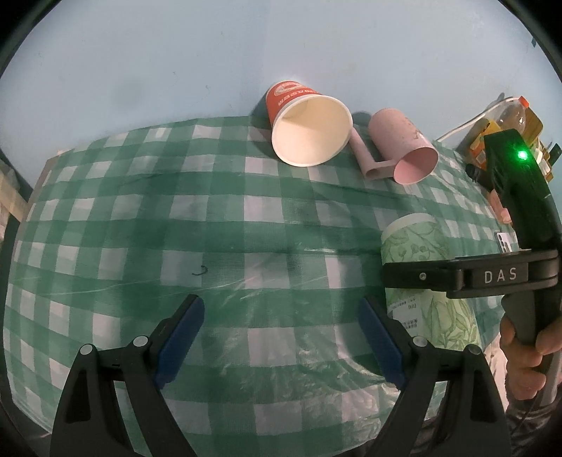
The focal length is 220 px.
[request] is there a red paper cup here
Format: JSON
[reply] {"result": true}
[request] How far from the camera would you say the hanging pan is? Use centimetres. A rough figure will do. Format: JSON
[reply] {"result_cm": null}
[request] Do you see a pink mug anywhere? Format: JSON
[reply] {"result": true}
